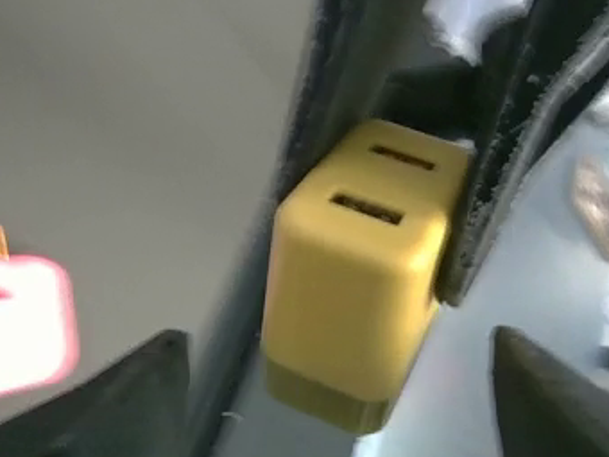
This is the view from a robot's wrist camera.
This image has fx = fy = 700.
Q1. depth of the point at (581,242)
A1. Around 83.6 centimetres

Q2. Along the viewing direction, how far away is the point at (500,278)?
A2. Around 66.8 centimetres

Q3. quick q: the point at (355,103) under 6 centimetres from the cam?
A3. No

Q4. depth of the point at (237,199)
A4. Around 42.9 centimetres

Q5. So which is further, the point at (137,368) or the point at (253,33)?
A5. The point at (253,33)

Q6. Now find how far the point at (350,190) is from the point at (355,103).
A6. Around 2.1 centimetres

Q7. Straight-line distance, the point at (253,33) to the point at (581,242)?
A7. Around 55.0 centimetres

Q8. How far does the camera sit from the point at (350,190)?
A8. Around 11.5 centimetres

